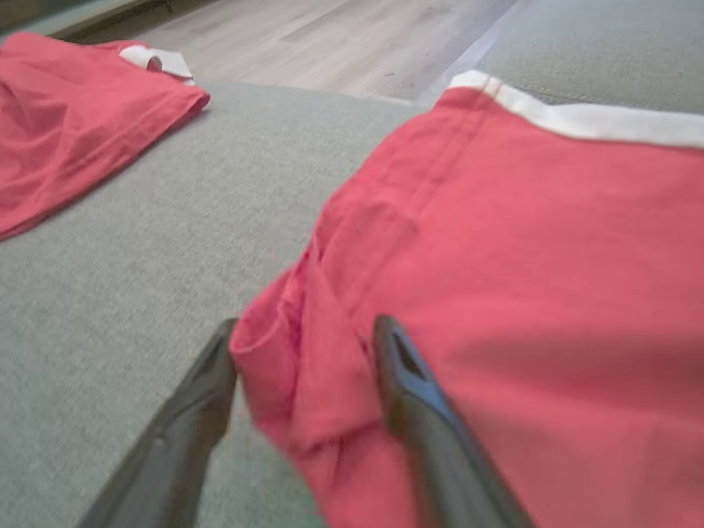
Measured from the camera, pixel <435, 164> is 14.0 cm away.
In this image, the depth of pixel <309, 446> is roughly 8.9 cm.
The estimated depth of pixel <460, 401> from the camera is 9.2 cm.
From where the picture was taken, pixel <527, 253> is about 11.3 cm away.
